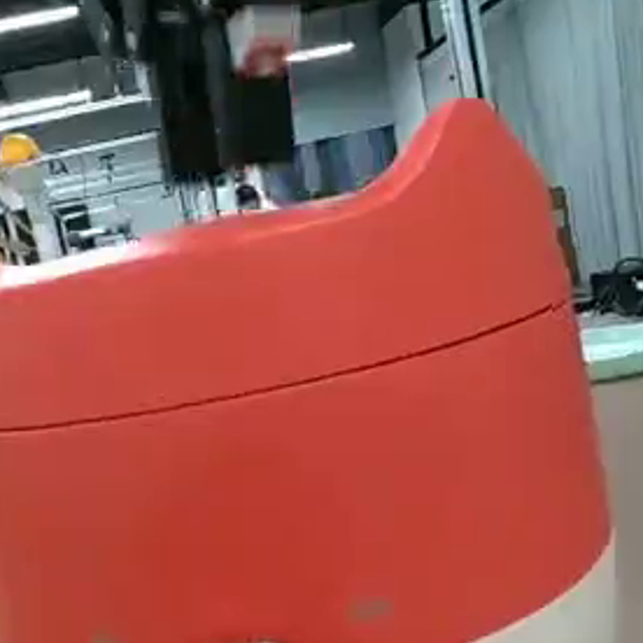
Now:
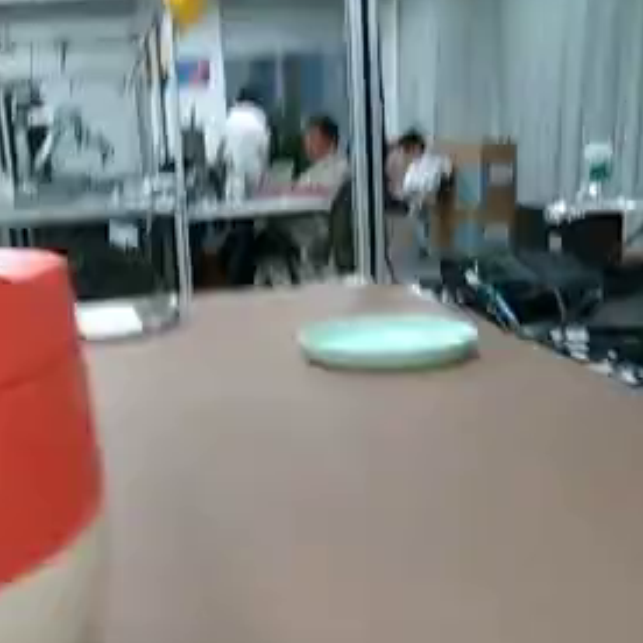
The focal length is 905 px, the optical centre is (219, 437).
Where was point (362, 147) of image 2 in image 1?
hidden
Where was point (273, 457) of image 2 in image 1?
hidden
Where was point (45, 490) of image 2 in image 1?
[584, 447]
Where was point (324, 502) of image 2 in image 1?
out of view
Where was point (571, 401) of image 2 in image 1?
out of view
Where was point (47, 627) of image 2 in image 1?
[602, 633]
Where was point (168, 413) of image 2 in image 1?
hidden
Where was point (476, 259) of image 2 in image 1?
[637, 268]
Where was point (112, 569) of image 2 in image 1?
hidden
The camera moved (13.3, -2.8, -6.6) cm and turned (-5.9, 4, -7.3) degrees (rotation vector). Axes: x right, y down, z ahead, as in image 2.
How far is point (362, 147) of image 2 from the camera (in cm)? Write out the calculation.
In image 1: hidden, so can't triangulate
Depth: about 135.2 cm
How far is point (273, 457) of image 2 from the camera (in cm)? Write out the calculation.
In image 1: hidden, so can't triangulate
Depth: about 66.0 cm
